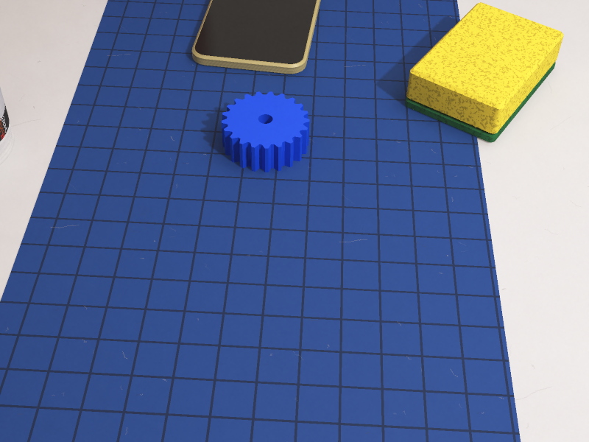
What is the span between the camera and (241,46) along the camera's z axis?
22.88 inches

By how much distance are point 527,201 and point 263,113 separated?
0.533ft

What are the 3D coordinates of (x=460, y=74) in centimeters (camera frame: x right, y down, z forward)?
(10.1, -8.9, 53.1)

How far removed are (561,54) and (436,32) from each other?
0.285 ft

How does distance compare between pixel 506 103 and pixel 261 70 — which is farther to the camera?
pixel 261 70

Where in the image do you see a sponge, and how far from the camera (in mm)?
(484, 71), 534 mm

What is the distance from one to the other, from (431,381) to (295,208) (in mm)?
130

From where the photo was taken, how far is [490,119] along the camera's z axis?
52.0 cm

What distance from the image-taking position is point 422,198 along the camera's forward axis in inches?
19.59

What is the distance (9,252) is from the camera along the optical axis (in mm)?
464

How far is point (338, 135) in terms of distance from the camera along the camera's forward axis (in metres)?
0.534

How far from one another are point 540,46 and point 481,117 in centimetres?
7.2

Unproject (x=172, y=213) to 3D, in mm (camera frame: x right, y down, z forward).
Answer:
(-68, -4, 486)

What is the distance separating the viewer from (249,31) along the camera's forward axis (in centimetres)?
59.4

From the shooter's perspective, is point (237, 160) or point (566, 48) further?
point (566, 48)

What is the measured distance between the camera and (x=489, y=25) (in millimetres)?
568

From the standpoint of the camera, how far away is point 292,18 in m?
0.606

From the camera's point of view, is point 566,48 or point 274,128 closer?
point 274,128
